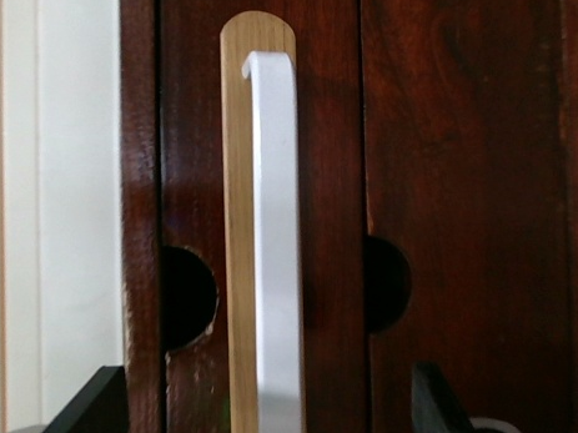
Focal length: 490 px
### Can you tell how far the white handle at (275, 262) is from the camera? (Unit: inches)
6.3

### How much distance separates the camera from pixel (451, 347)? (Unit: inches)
8.2

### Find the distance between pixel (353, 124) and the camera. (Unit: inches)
7.7

